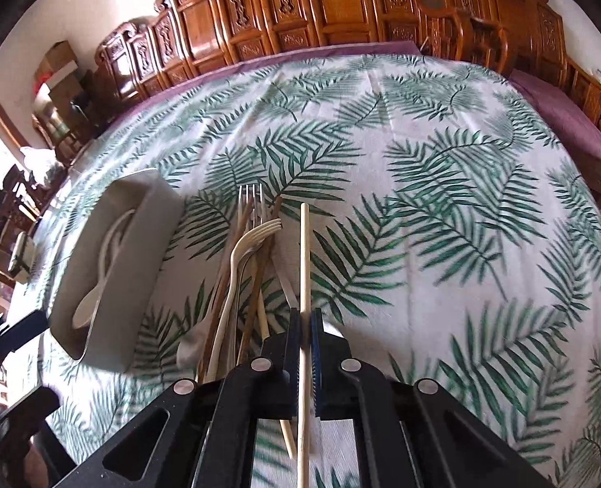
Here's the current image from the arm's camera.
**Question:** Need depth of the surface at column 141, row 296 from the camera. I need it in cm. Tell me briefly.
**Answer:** Around 19.3 cm.

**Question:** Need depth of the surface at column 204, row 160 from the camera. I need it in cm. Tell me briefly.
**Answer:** Around 29.5 cm.

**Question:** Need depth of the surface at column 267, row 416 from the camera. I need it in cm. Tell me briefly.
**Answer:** Around 6.3 cm.

